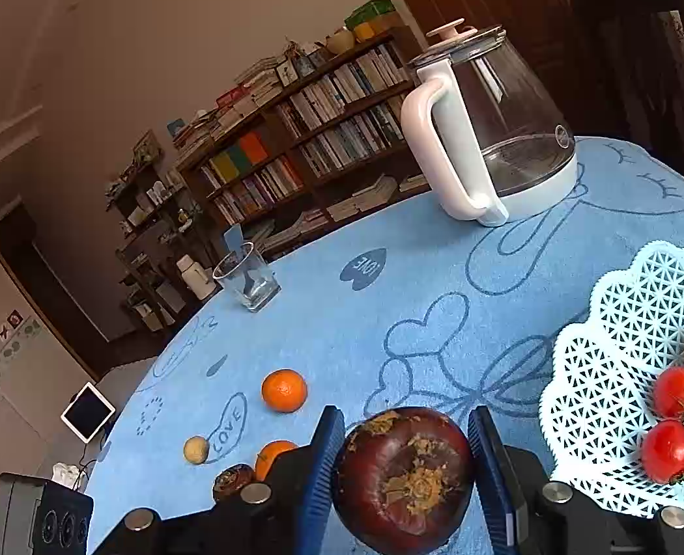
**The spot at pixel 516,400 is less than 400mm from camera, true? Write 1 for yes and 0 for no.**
1

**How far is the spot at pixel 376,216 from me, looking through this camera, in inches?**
22.3in

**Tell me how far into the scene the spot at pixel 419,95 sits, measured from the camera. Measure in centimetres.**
30.9cm

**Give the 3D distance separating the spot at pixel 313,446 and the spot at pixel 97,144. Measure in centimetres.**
366.2cm

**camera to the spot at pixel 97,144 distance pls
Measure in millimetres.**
2831mm

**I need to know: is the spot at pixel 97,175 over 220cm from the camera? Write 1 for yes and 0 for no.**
1

